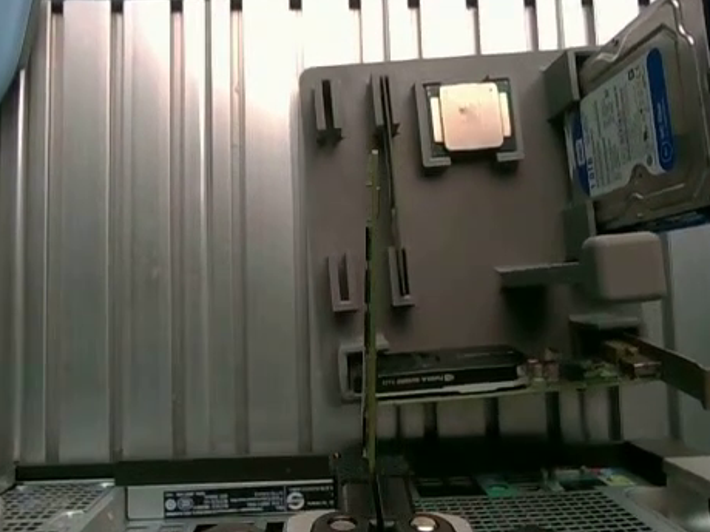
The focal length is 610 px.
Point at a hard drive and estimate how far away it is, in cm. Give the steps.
Location: (669, 133)
Edge pixels: (654, 1), (678, 224)
Apparent size = sqrt((678 - 654)^2 + (224 - 1)^2) = 224 px
Real size: about 10.5 cm
Distance from the camera = focal length * real size / apparent size = 610 * 10.5 / 224 = 28.6 cm
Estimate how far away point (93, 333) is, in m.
0.383
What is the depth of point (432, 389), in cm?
30.8
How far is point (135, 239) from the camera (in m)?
0.389
